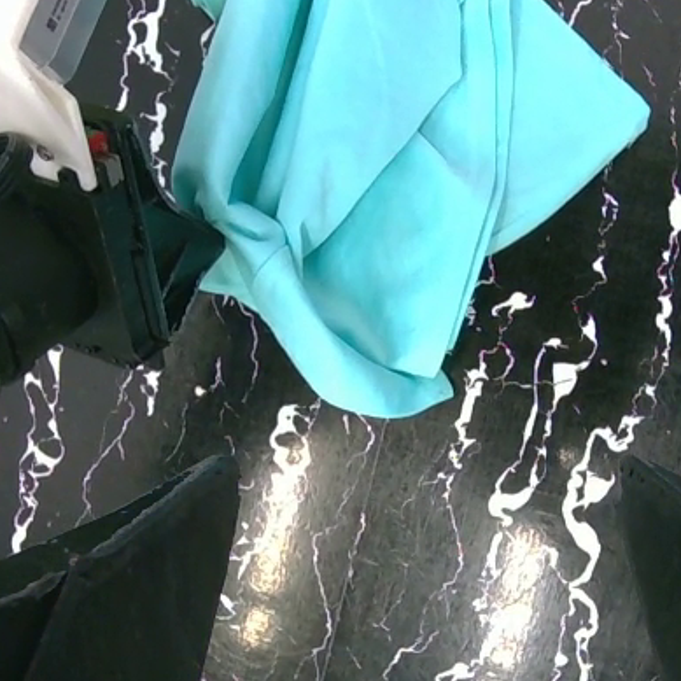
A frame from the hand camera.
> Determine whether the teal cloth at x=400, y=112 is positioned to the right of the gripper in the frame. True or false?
False
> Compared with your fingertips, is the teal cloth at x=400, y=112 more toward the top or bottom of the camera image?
Top
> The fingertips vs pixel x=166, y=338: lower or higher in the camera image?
Lower
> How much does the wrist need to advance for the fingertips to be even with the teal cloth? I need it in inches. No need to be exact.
10
